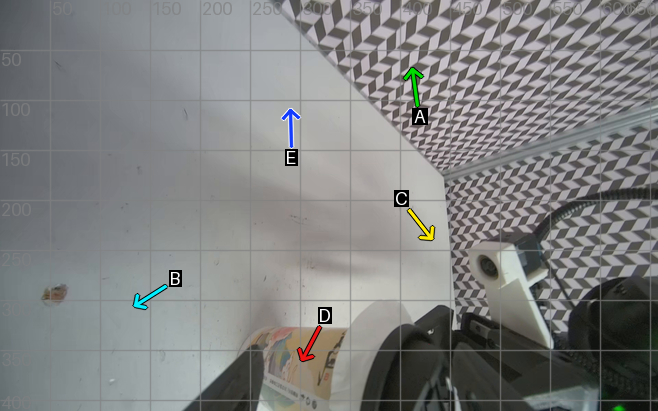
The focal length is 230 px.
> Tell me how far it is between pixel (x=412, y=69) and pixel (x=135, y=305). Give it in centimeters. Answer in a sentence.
The direct distance between pixel (x=412, y=69) and pixel (x=135, y=305) works out to 54 cm.
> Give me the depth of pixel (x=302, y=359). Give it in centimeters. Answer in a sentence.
Pixel (x=302, y=359) appears at a camera distance of 16 cm.
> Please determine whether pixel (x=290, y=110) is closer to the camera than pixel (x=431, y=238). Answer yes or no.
Yes.
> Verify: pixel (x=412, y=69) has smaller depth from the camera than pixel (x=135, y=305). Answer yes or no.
No.
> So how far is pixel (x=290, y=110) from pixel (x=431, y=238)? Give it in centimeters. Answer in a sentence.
The estimated distance from pixel (x=431, y=238) to pixel (x=290, y=110) is 54 cm.
